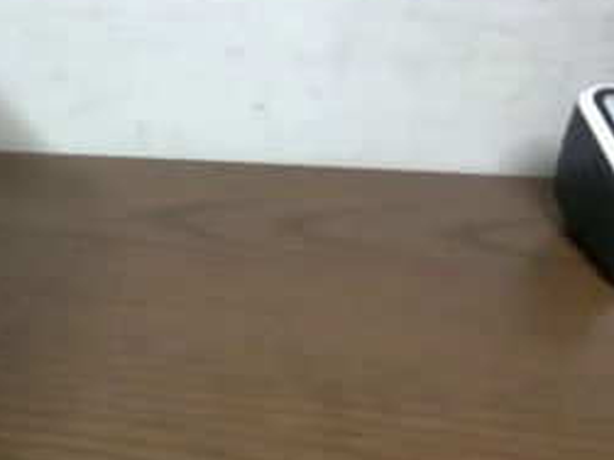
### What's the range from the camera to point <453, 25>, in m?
0.585

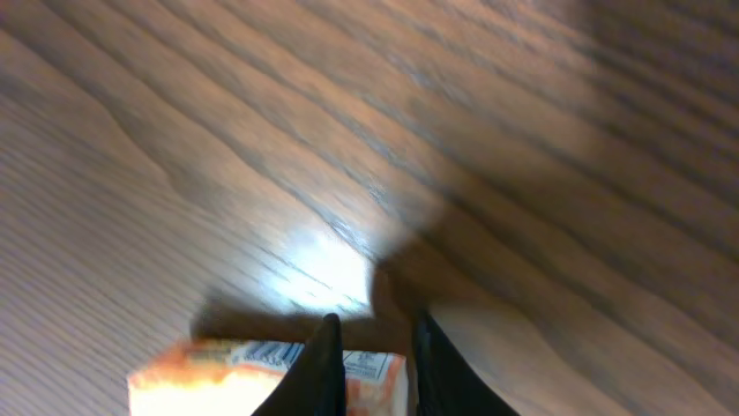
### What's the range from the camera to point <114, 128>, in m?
0.125

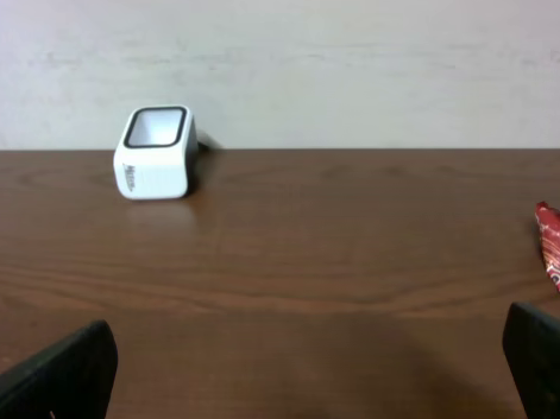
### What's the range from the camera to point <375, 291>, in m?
0.339

